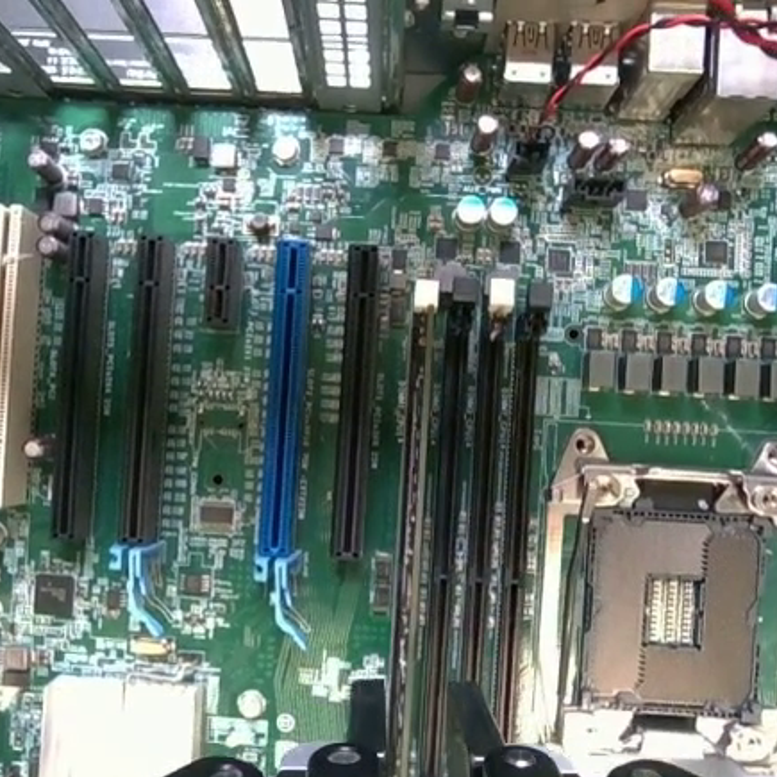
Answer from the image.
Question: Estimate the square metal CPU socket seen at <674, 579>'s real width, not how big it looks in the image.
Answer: 4.9 cm

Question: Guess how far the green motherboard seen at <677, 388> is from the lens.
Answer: 20.2 cm

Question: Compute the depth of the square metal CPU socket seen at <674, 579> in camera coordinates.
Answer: 20.5 cm

